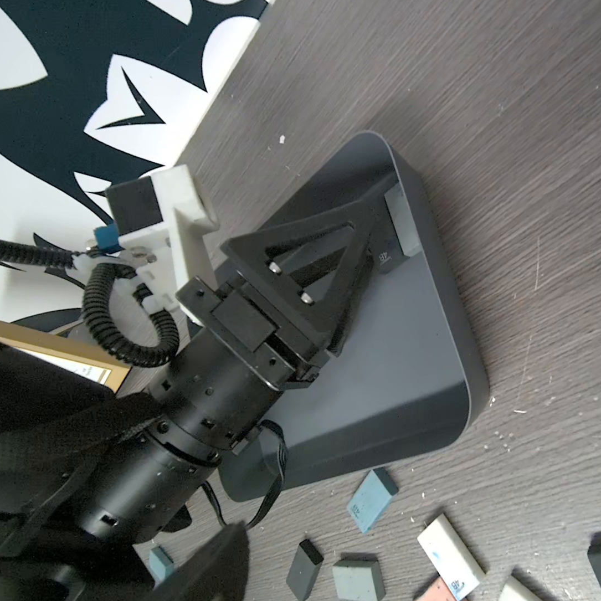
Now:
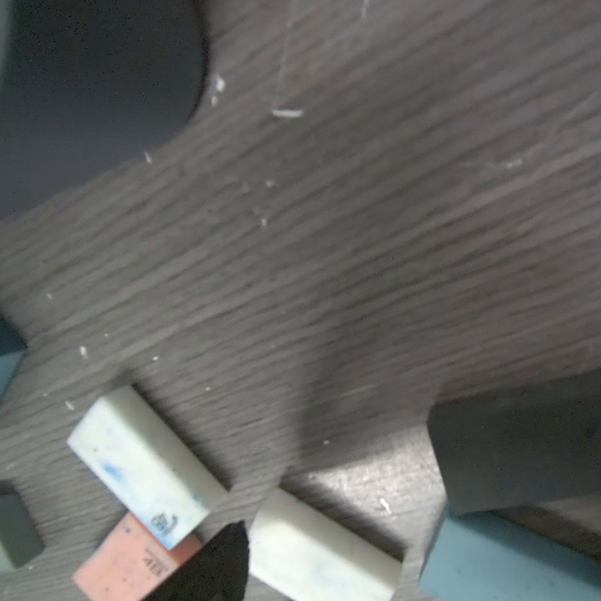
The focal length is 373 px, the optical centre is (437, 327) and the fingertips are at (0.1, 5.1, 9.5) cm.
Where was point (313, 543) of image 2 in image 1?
out of view
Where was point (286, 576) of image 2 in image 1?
out of view
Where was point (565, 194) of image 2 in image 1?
out of view
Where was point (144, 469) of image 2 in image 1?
[450, 556]
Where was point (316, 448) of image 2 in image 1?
[530, 556]
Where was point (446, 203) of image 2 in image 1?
[588, 451]
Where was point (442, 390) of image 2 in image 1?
[594, 534]
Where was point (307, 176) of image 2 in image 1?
[527, 434]
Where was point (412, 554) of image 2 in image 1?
out of view
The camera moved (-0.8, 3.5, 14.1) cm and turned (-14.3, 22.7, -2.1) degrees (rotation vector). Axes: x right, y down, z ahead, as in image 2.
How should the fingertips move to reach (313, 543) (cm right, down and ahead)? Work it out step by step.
In image 1: out of view, so can't triangulate
Depth by eye ≈ 10.6 cm
Right of the camera ≈ -3.5 cm
Down from the camera ≈ 5.7 cm
Offset = (right, down, depth) - fingertips = (-3.5, 5.7, 10.6) - (0.1, 5.1, 9.5) = (-3.6, 0.6, 1.1) cm
Between the fingers? maybe
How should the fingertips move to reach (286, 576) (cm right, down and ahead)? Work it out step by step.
In image 1: out of view, so can't triangulate
Depth by eye ≈ 11.0 cm
Right of the camera ≈ -4.4 cm
Down from the camera ≈ 6.8 cm
Offset = (right, down, depth) - fingertips = (-4.4, 6.8, 11.0) - (0.1, 5.1, 9.5) = (-4.5, 1.7, 1.5) cm
Between the fingers? no
